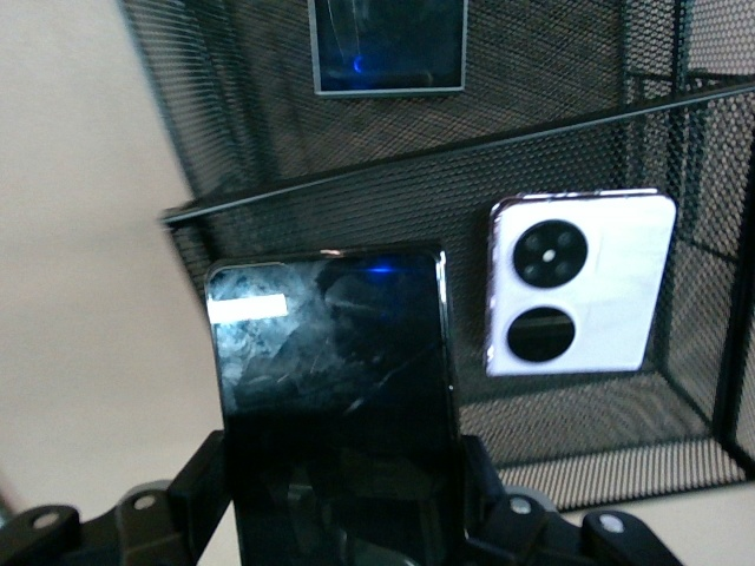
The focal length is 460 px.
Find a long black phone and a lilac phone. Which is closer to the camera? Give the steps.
Long black phone: at (330, 367), depth ≈ 14.0 cm
Lilac phone: at (578, 283), depth ≈ 20.0 cm
Depths: 14.0 < 20.0
Answer: long black phone
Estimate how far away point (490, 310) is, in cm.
20.9
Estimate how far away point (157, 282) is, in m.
0.354
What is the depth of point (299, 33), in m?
0.281
